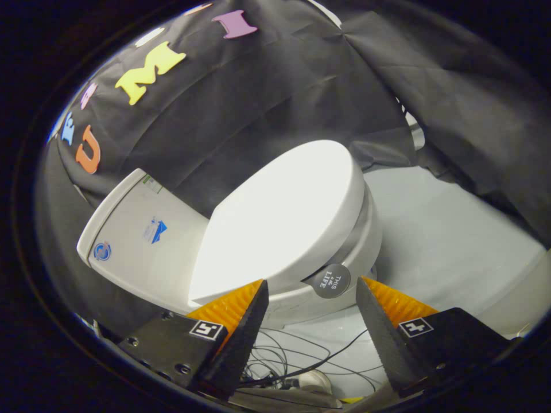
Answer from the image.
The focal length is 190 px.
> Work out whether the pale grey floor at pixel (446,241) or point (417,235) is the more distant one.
point (417,235)
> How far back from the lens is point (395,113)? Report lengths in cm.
approximately 59.4 cm
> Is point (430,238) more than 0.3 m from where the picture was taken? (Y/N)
Y
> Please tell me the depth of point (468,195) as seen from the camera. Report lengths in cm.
approximately 36.2 cm
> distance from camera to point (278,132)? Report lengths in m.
approximately 0.910 m
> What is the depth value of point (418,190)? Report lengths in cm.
approximately 54.3 cm
